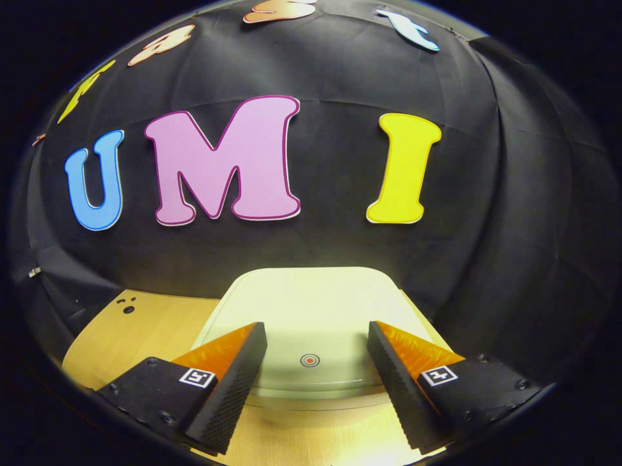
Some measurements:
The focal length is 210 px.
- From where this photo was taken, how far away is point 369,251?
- 515 mm.
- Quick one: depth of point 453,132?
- Around 373 mm.
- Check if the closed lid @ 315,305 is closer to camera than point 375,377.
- no
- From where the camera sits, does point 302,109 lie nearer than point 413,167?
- yes
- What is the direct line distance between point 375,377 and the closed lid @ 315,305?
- It's about 110 mm.
